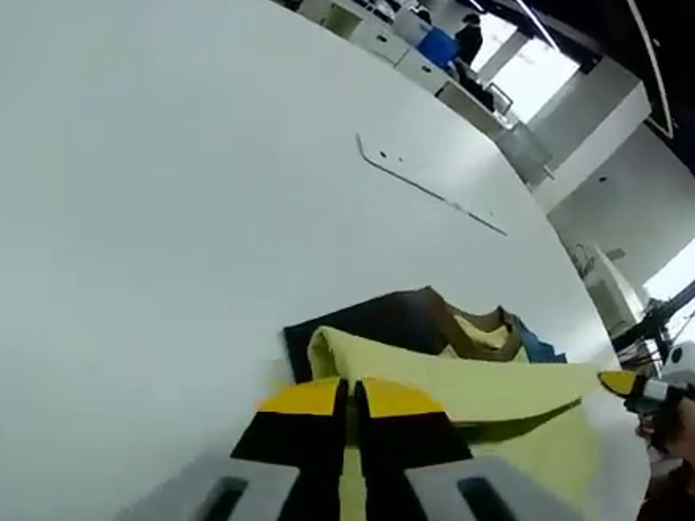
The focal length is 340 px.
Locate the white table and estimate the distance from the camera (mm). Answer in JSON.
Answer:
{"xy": [78, 184], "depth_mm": 135}

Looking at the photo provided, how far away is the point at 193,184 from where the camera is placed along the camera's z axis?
0.617 feet

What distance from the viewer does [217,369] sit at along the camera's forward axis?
0.136m

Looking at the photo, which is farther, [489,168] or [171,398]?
[489,168]

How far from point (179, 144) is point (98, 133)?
6.0 cm

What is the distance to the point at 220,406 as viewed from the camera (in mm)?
127

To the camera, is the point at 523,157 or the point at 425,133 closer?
the point at 425,133

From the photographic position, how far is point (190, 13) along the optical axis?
33.9cm

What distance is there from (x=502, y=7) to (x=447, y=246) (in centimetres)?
754.0

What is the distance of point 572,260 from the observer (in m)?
2.542

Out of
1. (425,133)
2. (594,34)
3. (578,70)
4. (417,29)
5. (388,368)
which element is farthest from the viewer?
(578,70)

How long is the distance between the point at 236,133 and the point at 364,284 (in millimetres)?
154

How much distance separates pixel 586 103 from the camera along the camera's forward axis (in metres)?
3.169

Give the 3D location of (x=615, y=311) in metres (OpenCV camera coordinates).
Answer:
(1.800, 0.377, 1.705)

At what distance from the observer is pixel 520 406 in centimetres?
19.3

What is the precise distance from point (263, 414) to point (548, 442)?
0.261 m

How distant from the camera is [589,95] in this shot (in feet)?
10.252

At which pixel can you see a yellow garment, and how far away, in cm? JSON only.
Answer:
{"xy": [505, 414], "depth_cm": 18.1}

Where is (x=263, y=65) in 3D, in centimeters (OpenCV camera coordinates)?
(-10.4, -23.7, 35.1)
